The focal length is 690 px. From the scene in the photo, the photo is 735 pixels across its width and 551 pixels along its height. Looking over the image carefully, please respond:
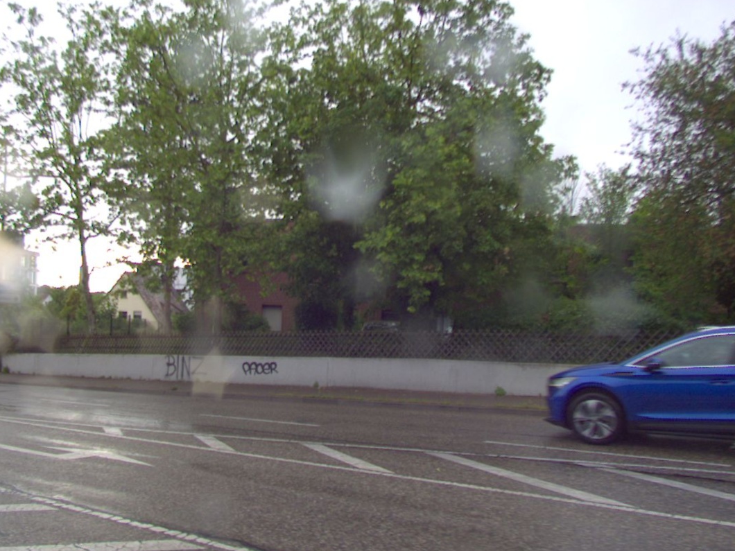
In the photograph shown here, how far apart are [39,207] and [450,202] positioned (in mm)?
15809

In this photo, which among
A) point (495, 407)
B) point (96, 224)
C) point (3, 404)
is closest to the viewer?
point (495, 407)

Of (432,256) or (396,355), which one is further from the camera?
(396,355)

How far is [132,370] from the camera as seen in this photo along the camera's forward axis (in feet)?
77.5

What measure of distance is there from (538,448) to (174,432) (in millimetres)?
5556

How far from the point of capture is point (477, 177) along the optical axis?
17.3 metres

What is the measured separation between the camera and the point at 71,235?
93.5ft

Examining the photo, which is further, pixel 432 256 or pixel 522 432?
pixel 432 256

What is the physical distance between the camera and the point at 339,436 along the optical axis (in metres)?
10.4

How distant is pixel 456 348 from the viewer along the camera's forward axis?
56.5ft

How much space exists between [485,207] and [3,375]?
74.0ft

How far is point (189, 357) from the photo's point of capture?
22939 mm

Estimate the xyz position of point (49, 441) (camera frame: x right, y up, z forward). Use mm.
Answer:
(-4712, -2388, 9644)

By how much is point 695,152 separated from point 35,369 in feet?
79.9

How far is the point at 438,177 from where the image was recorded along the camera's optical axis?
1670 centimetres

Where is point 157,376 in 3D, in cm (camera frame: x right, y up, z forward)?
(-722, -335, 2287)

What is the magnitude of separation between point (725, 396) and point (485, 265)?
800 centimetres

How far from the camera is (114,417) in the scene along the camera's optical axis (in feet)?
42.8

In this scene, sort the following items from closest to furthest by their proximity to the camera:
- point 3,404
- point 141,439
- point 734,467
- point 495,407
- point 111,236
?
point 734,467 → point 141,439 → point 495,407 → point 3,404 → point 111,236

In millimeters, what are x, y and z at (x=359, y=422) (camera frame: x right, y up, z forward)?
(-157, -2577, 12426)

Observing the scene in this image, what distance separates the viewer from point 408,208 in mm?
16460

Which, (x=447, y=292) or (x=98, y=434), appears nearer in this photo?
(x=98, y=434)

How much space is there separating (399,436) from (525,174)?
9.19 meters
